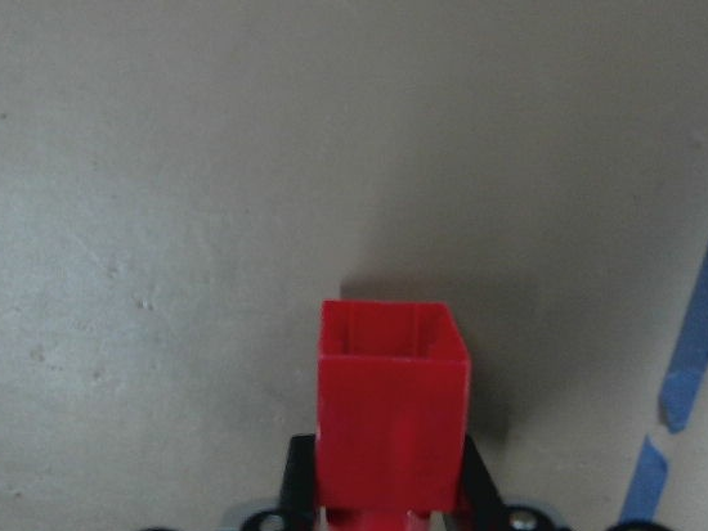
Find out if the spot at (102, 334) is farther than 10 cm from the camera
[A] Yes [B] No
A
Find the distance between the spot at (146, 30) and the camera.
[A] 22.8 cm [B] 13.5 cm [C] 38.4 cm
B
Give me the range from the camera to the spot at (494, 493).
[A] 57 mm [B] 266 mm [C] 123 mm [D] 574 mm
C
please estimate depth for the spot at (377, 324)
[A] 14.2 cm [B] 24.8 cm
A
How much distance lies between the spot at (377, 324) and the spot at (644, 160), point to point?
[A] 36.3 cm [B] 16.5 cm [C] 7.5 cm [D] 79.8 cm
C
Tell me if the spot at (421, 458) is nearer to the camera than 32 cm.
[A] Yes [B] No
A
